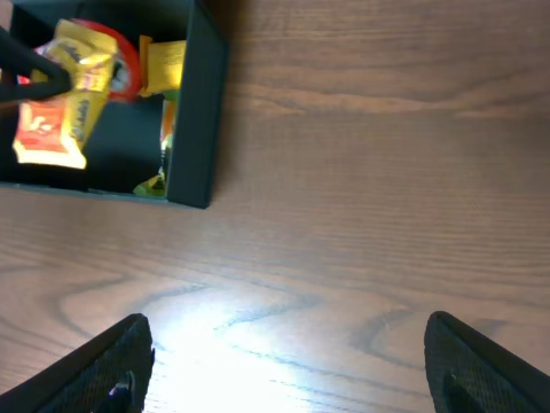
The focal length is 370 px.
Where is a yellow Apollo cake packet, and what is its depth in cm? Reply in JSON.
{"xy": [59, 119], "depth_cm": 27.3}
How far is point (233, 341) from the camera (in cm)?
36.1
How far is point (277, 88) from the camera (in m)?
0.381
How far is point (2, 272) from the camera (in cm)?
42.2
